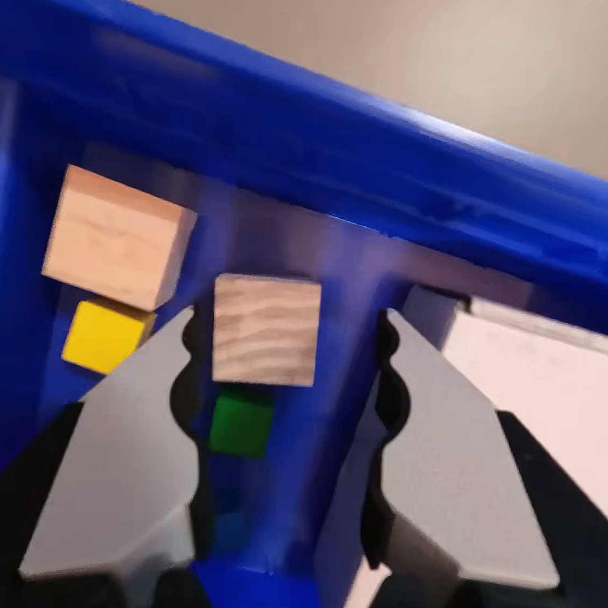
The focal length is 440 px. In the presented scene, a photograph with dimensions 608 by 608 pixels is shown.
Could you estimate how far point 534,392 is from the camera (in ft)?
0.517

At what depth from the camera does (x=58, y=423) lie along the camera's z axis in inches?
3.27

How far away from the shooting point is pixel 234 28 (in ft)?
0.606

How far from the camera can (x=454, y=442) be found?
81 mm

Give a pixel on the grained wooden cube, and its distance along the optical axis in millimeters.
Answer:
(265, 331), 161 millimeters

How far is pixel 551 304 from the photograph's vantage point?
207 mm

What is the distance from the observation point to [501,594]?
5.6 cm

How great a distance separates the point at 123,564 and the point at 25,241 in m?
0.136

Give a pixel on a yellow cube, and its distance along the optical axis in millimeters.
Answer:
[104, 336], 168 millimeters

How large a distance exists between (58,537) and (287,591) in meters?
0.187

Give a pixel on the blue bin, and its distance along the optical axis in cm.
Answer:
(335,119), 10.3 cm

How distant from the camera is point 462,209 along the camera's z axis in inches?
5.40

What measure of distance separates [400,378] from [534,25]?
0.584 ft

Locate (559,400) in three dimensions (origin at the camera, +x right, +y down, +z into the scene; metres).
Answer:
(0.093, 0.037, 0.159)

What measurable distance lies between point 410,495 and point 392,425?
3.6 cm

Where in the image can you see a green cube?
[240,424]

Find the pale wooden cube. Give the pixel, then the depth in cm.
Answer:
[118, 235], 15.2 cm

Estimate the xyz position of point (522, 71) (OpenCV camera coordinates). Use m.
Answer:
(0.092, -0.095, 0.198)

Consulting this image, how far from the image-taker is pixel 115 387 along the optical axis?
0.093m
